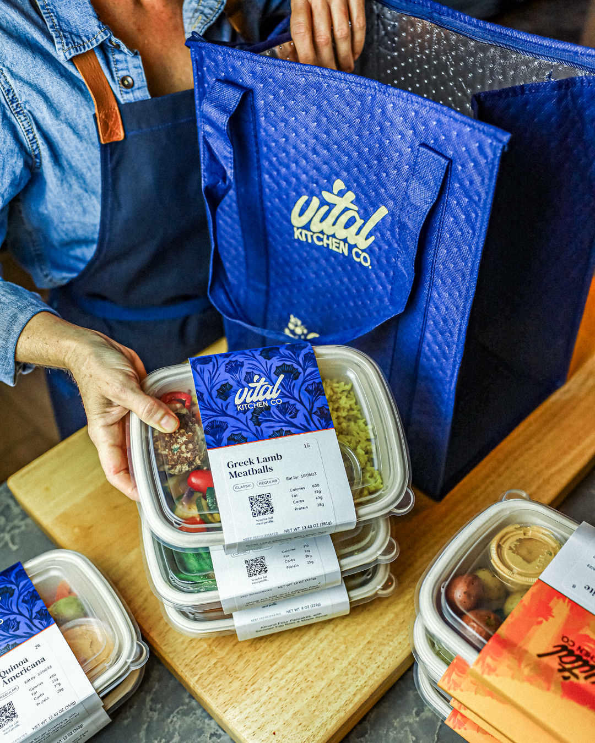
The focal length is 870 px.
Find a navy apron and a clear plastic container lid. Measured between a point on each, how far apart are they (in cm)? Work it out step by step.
Navy apron: at (144, 250), depth ≈ 88.7 cm
Clear plastic container lid: at (189, 457), depth ≈ 64.8 cm
Gap across the image ≈ 20.2 cm
Depth gap = 88.7 - 64.8 = 23.9 cm
Distance = √(gap across the image² + depth gap²) = √(20.2² + 23.9²) = 31.3 cm
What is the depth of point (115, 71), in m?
0.793
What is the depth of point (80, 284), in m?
0.901
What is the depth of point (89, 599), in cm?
68.3
